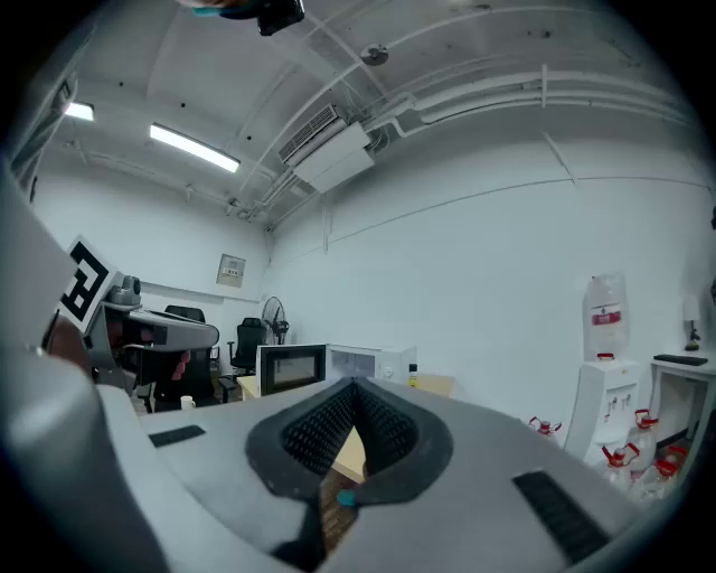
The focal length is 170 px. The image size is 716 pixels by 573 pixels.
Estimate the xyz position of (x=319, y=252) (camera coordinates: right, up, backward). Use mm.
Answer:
(-507, 492, -2158)

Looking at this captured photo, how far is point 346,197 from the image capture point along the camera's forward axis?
207.8 cm

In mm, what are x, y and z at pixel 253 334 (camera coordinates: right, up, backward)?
(-1708, -723, -2461)

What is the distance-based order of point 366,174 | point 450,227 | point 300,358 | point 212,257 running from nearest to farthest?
point 300,358 < point 450,227 < point 366,174 < point 212,257

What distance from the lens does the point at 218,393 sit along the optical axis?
71.92 inches

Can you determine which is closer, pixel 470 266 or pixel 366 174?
pixel 470 266

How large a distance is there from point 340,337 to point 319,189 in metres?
1.852

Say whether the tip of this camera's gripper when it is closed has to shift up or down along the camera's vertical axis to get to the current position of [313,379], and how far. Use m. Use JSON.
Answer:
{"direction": "down", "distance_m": 0.409}

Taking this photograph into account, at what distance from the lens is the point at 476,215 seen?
1.100 meters

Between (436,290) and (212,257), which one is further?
(212,257)

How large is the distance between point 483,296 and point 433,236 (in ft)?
2.002

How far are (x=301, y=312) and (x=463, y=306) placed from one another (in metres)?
1.847

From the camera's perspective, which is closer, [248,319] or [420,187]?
[420,187]

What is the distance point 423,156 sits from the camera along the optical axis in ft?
4.842

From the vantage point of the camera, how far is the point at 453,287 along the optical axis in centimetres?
113.4

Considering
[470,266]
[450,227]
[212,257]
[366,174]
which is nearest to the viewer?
[470,266]

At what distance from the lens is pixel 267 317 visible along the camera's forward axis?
2046mm

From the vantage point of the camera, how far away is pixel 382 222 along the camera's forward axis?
1.643 meters

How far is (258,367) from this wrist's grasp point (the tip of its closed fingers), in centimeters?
70.5

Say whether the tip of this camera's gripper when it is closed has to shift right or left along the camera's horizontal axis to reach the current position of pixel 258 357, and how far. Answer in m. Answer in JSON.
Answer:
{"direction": "left", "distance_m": 0.406}

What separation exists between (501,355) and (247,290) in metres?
3.502

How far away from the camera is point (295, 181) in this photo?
212.3 centimetres

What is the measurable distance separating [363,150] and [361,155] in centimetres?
5.5

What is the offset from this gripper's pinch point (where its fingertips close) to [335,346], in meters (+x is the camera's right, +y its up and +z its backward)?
(-0.112, -0.241, -0.742)

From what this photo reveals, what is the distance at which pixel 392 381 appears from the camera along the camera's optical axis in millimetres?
622

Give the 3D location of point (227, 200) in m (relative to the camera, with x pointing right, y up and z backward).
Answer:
(-2.205, 1.507, -2.248)

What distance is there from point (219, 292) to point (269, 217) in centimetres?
161.6
